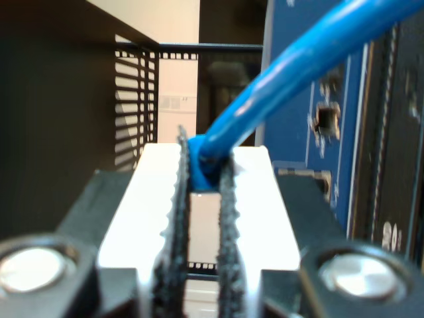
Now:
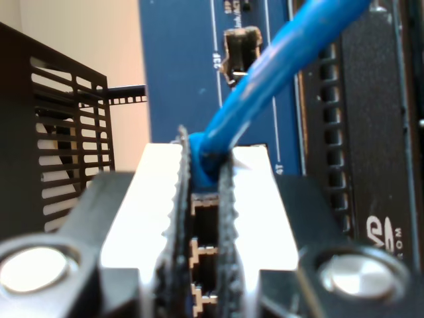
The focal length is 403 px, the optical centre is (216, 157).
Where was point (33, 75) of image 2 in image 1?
[115, 50]
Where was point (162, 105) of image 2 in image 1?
[273, 147]
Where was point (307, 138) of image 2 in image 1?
[361, 184]
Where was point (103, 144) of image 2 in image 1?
[150, 106]
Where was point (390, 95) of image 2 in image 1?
[414, 167]
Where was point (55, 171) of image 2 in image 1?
[123, 132]
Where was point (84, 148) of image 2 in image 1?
[139, 110]
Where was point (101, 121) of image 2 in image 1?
[151, 85]
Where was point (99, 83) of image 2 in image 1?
[153, 50]
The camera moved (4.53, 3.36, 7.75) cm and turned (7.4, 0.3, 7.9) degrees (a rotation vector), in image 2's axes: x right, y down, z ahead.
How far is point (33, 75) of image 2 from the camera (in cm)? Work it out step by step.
In image 1: (115, 50)
Lens distortion: small
Without the rotation = (115, 50) rotated by (-7.4, -0.3, -7.9) degrees = (105, 118)
Shift in x = 105 − 33 = 72 px
Pixels from centre = 105 − 216 = -111 px
Depth = (focal length × move right − pixels from centre × move ahead) ÷ shift = (403 × 4.53 − (-111) × 7.75) ÷ 72 = (1825.59 − (-860.25)) ÷ 72 = 2685.84 ÷ 72 = 37.3 cm
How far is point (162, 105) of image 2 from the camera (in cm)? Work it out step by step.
In image 1: (273, 147)
Lens distortion: small
Without the rotation = (273, 147) rotated by (-7.4, -0.3, -7.9) degrees = (273, 191)
Shift in x = 273 − 162 = 111 px
Pixels from centre = 273 − 216 = 57 px
Depth = (focal length × move right − pixels from centre × move ahead) ÷ shift = (403 × 4.53 − 57 × 7.75) ÷ 111 = (1825.59 − 441.75) ÷ 111 = 1383.84 ÷ 111 = 12.5 cm
